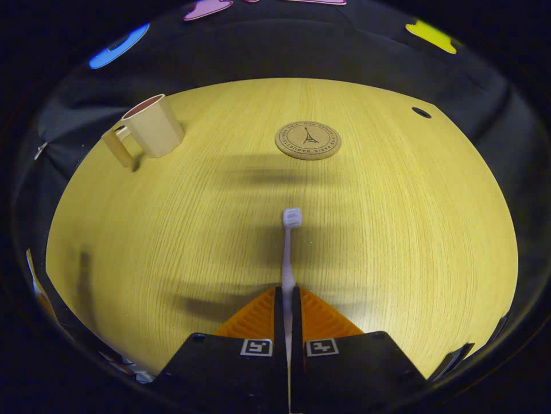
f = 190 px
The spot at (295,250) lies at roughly 0.165 m from the camera.
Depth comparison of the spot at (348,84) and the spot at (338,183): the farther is the spot at (348,84).
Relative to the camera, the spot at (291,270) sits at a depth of 0.154 m.
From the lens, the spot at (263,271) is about 0.158 m away.
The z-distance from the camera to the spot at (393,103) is 0.308 m.
